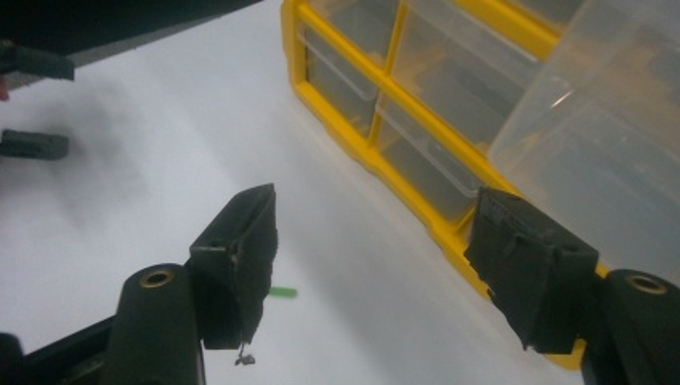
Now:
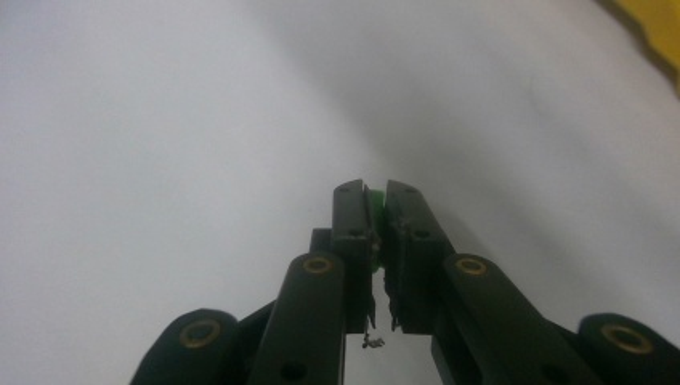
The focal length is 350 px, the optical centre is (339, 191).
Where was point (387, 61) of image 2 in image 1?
[316, 235]
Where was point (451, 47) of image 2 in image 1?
[346, 229]
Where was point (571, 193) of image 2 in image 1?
[397, 301]
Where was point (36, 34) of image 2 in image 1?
[144, 212]
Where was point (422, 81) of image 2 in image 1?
[332, 245]
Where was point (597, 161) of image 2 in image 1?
[410, 286]
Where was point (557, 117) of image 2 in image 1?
[393, 265]
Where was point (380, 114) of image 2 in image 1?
[311, 260]
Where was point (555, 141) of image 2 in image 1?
[391, 276]
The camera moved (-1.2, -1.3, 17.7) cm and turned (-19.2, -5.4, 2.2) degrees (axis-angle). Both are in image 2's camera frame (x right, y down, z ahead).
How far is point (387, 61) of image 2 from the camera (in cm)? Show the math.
In image 1: (316, 235)
Lens distortion: small
Corrected for the turn = (316, 235) rotated by (19.2, 5.4, -2.2) degrees = (349, 117)
Shift in y = 117 - 61 = 56 px
Pixels from centre = 117 - 191 = -74 px
Depth = (focal length * move down - pixels from centre * move ahead) / shift = (350 * (-1.3) - (-74) * 17.7) / 56 = (-455 - (-1309.8)) / 56 = 854.8 / 56 = 15.3 cm
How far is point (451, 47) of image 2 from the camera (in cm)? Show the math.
In image 1: (346, 229)
Lens distortion: small
Corrected for the turn = (346, 229) rotated by (19.2, 5.4, -2.2) degrees = (379, 109)
Shift in x = 379 - 451 = -72 px
Pixels from centre = 379 - 339 = 40 px
Depth = (focal length * move right - pixels from centre * move ahead) / shift = (350 * (-1.2) - 40 * 17.7) / (-72) = (-420 - 708) / (-72) = -1128 / (-72) = 15.7 cm
